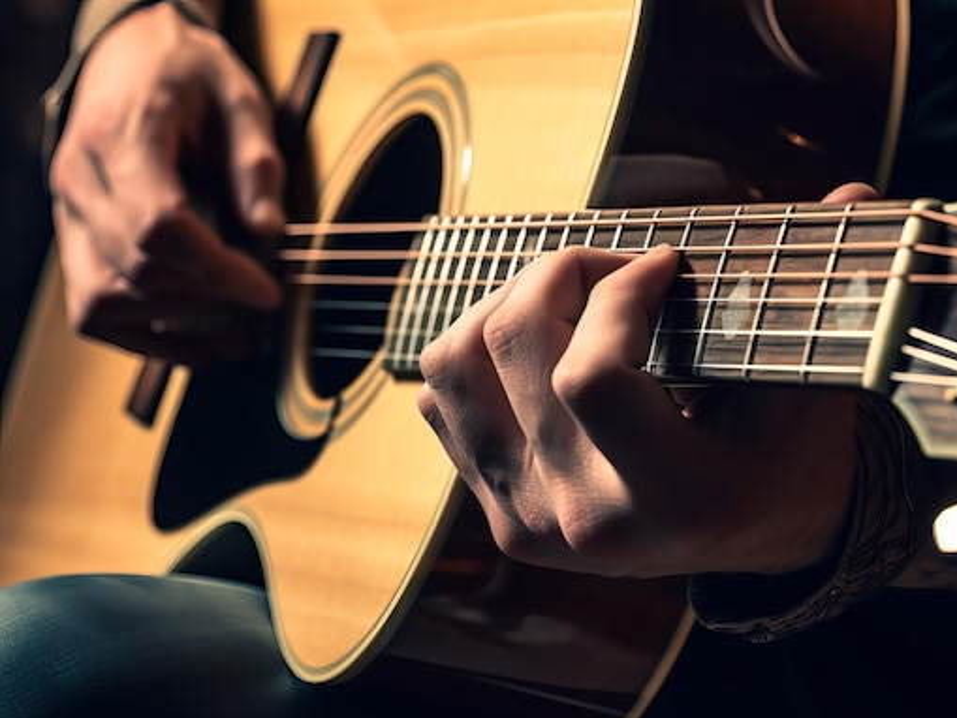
the sound hole depth value (meters) ... 0.78
camera range to the fret wire seen at (826,282) (meters) ... 0.55
depth to point (736,350) (meters) ... 0.56
point (392,168) camera distance (meters) ... 0.85
est. distance the sound hole seen at (373,256) to the fret wire seen at (826,282) (meters) ... 0.27
depth reading for point (376,636) (meters) ... 0.70
point (766,74) distance from viewpoint (meters) ... 0.68
